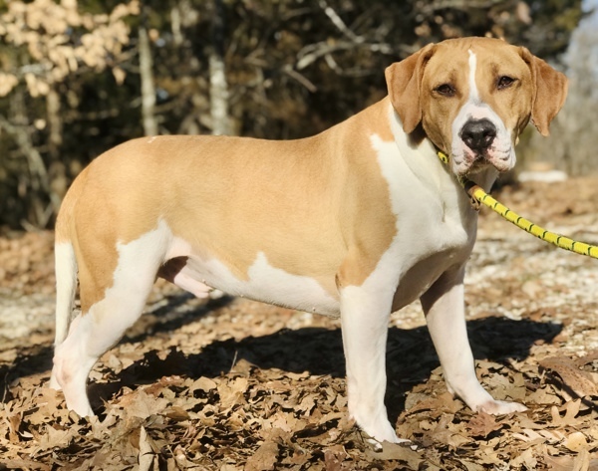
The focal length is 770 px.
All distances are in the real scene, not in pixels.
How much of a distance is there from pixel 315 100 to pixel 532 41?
4.56m

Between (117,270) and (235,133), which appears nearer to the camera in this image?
(117,270)

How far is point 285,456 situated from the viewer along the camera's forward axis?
358cm

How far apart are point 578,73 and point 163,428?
1629 inches

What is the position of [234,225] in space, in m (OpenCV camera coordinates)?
(-0.34, -0.05, 4.09)

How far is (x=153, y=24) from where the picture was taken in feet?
56.0

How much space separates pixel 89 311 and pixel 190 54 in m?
12.2

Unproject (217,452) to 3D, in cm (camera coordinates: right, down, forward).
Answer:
(-39, 104, 369)

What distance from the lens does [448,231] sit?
12.2ft

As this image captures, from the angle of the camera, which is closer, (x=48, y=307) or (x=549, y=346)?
(x=549, y=346)

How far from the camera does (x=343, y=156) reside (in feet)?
12.8

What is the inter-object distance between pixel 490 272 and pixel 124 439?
19.0 feet

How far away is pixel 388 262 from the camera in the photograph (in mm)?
3676

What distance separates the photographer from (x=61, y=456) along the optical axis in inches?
143

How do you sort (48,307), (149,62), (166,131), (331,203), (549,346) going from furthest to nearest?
(166,131) → (149,62) → (48,307) → (549,346) → (331,203)

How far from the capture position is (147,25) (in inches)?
592

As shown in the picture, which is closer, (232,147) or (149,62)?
(232,147)

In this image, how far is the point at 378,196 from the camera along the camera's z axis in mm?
3715

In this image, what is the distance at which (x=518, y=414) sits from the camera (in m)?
4.10

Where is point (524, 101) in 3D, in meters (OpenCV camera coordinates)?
(1.05, -0.62, 3.58)

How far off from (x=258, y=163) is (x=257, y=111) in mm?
13144

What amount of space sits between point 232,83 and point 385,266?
42.4 feet

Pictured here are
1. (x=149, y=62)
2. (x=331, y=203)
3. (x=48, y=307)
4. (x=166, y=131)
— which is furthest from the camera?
(x=166, y=131)
